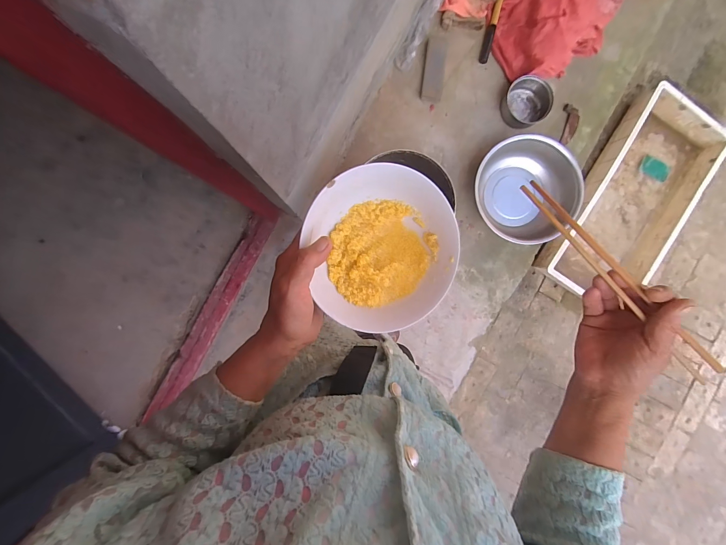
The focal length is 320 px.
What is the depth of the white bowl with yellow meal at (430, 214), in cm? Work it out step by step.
Edges: (378, 162), (378, 333)
True span ≈ 16.6 cm
Span in the image = 333 − 162 = 171 px
Depth = focal length × true span ÷ span in the image = 320 × 16.6 ÷ 171 = 31.1 cm
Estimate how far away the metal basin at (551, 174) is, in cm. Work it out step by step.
Edges: (529, 134), (529, 245)
True span ≈ 40.0 cm
Span in the image = 245 − 134 = 111 px
Depth = focal length × true span ÷ span in the image = 320 × 40.0 ÷ 111 = 115.3 cm
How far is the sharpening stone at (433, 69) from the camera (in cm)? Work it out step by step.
Edges: (438, 35), (430, 102)
True span ≈ 24.5 cm
Span in the image = √((438 − 430)² + (102 − 35)²) = 67 px
Depth = focal length × true span ÷ span in the image = 320 × 24.5 ÷ 67 = 117.0 cm
